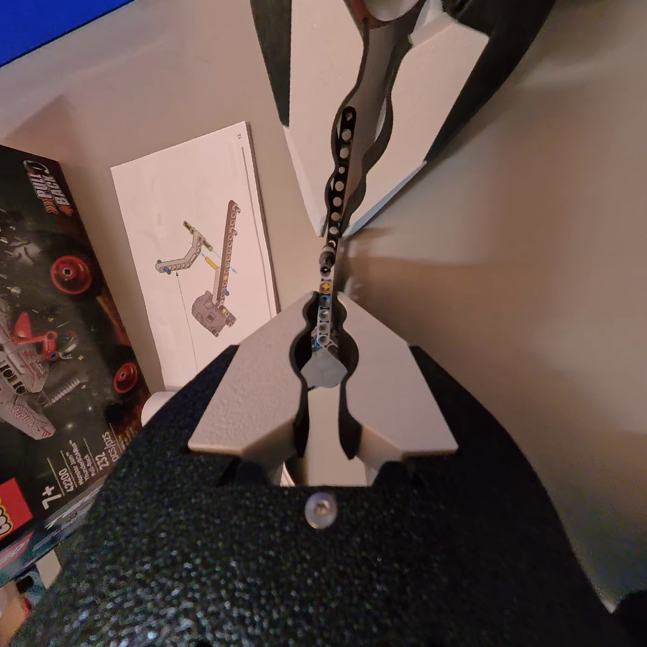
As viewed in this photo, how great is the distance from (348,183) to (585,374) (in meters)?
0.19

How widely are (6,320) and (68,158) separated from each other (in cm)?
14.8

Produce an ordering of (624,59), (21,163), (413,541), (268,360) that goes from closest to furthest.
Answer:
(413,541), (268,360), (624,59), (21,163)

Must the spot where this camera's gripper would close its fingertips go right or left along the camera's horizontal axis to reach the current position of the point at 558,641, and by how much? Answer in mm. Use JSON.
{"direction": "right", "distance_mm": 32}

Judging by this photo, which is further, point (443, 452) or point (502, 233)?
point (502, 233)

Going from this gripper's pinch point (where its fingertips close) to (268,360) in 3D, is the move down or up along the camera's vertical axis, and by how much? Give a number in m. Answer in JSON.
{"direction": "down", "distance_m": 0.027}

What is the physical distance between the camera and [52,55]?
21.5 cm

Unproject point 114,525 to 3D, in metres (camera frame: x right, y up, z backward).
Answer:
(-0.039, -0.038, -0.051)

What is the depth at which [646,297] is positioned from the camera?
5.77 inches

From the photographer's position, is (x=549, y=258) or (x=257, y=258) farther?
(x=257, y=258)

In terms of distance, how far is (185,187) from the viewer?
20.7 centimetres

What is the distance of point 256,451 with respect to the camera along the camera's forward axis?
0.212ft

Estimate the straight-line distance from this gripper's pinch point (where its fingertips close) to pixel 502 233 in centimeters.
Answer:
11.2

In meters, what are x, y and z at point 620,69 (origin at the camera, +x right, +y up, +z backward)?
(0.143, 0.123, -0.131)

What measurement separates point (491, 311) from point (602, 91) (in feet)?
0.39

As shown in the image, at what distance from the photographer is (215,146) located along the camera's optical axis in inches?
7.62

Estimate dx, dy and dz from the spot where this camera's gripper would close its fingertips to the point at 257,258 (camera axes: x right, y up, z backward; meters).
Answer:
(-0.049, 0.034, -0.050)

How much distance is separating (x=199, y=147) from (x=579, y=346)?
0.925 ft

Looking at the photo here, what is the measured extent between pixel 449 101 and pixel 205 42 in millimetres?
181

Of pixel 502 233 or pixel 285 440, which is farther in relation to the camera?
pixel 502 233

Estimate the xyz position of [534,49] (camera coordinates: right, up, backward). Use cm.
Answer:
(10.7, 13.9, -13.8)

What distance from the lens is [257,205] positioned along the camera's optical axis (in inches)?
7.62

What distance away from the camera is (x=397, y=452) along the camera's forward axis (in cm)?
6.4

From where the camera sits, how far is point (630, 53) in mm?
129

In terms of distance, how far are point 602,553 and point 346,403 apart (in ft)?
0.81

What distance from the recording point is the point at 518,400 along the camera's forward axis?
0.576 feet

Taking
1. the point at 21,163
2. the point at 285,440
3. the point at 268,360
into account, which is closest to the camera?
the point at 285,440
